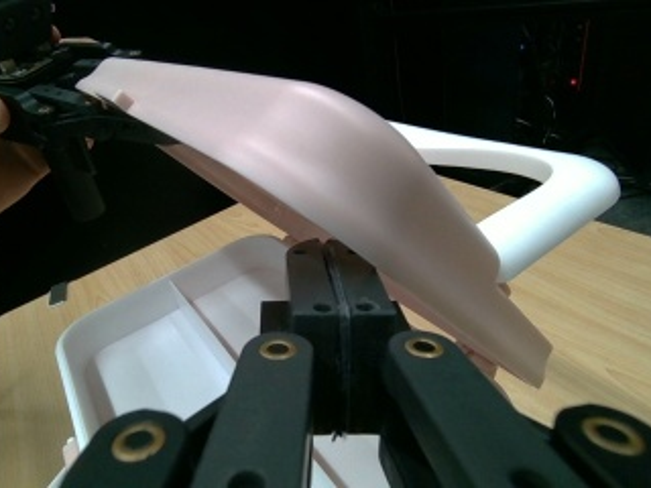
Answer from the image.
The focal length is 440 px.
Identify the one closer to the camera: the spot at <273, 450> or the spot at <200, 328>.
For the spot at <273, 450> versus the spot at <200, 328>, closer to the camera is the spot at <273, 450>.

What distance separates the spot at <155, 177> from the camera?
Relative to the camera, the spot at <155, 177> sits at a depth of 135.0 centimetres.

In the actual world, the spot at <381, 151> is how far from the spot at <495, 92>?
The spot at <495, 92> lies at a distance from the spot at <381, 151> of about 169.4 centimetres.

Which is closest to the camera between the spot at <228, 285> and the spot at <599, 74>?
Looking at the spot at <228, 285> and the spot at <599, 74>, the camera sits closer to the spot at <228, 285>.

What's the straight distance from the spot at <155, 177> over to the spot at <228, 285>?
As the crow flies, the spot at <155, 177> to the spot at <228, 285> is 116.0 centimetres.

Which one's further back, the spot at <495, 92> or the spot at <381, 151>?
For the spot at <495, 92> versus the spot at <381, 151>, the deeper object is the spot at <495, 92>.

